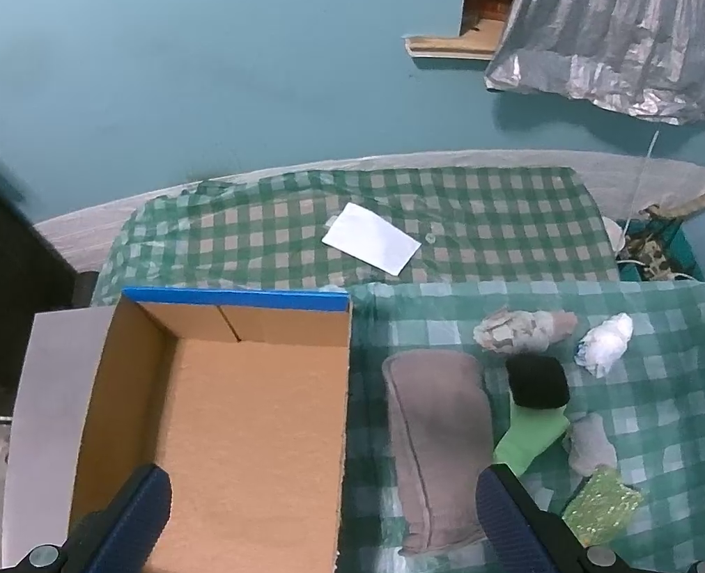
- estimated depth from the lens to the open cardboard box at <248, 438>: 40.5 centimetres
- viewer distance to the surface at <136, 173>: 91.8 centimetres
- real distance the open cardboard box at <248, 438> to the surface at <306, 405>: 7.0 centimetres
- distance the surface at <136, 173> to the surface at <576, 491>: 105.7 centimetres
